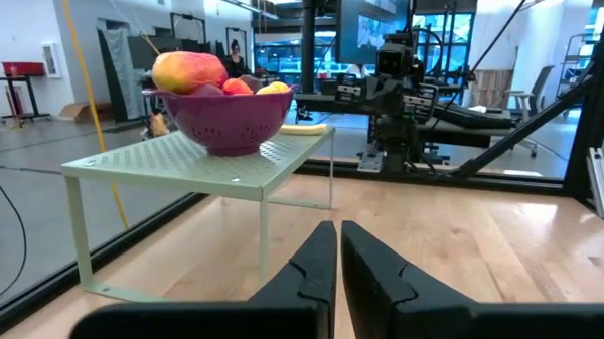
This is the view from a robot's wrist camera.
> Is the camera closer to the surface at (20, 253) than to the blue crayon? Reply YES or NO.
Not visible.
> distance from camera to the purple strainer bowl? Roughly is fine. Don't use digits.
Thirty-three centimetres.
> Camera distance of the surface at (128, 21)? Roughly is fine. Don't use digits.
Four hundred sixty-six centimetres.
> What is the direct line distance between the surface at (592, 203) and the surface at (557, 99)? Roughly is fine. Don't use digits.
Twenty-one centimetres.
